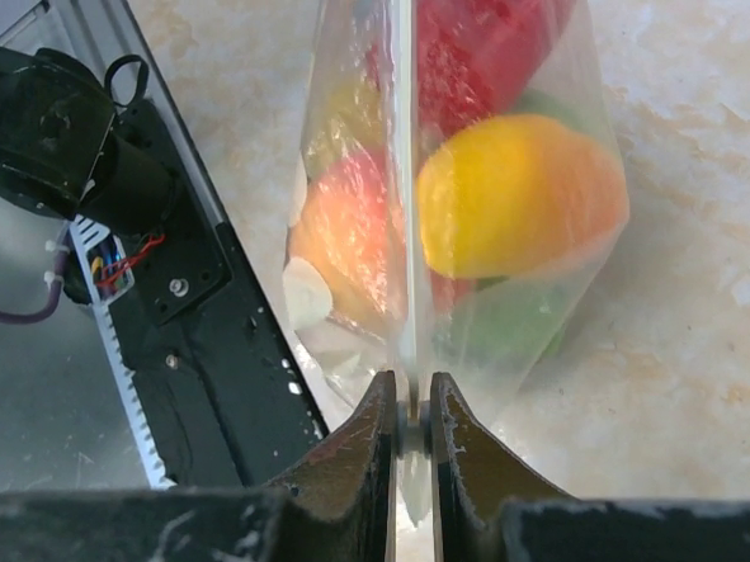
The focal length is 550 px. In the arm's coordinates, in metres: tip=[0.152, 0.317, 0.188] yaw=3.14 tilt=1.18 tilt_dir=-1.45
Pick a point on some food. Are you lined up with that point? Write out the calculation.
Food: at (520, 180)
Going straight down, the gripper lands at: (514, 431)
Gap right in the picture ≈ 0.030 m
Gap up in the picture ≈ 0.064 m
Picture right, in the arm's axes = (cos(yaw), sin(yaw)) = (cos(3.14), sin(3.14)) = (-1.000, 0.002)
Picture up, in the arm's axes = (-sin(yaw), cos(yaw)) = (-0.002, -1.000)
Move = gap right × picture right + gap up × picture up = 0.030 × (-1.000, 0.002) + 0.064 × (-0.002, -1.000) = (-0.030, -0.064) m
New position = tip + move = (0.152, 0.317) + (-0.030, -0.064) = (0.122, 0.253) m
Length of the move = √((-0.030)² + (-0.064)²) = 0.071 m
Lined up (within 0.02 m)? 0.071 ≥ 0.02, so no
